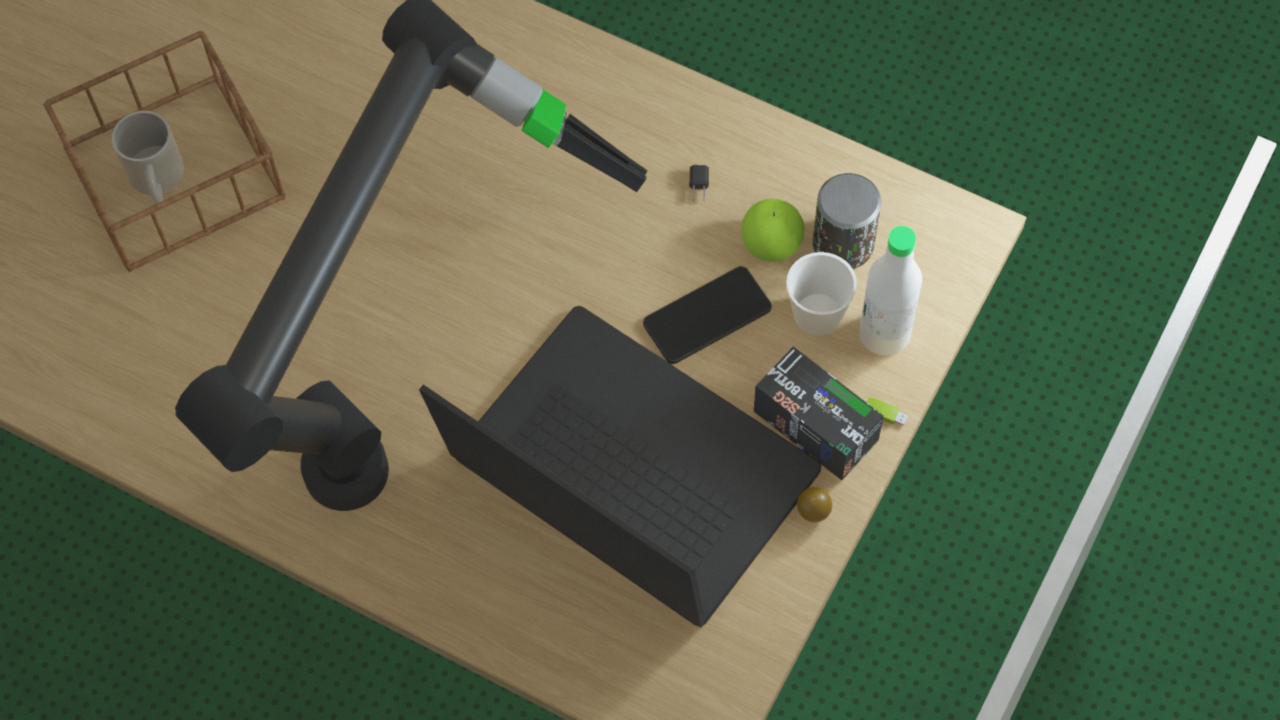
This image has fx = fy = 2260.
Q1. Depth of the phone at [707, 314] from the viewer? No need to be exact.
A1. 2.7 m

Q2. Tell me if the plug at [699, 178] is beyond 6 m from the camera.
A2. No

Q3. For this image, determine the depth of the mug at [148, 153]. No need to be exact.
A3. 2.8 m

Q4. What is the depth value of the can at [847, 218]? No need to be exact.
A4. 2.6 m

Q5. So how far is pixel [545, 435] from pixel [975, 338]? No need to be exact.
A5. 1.3 m

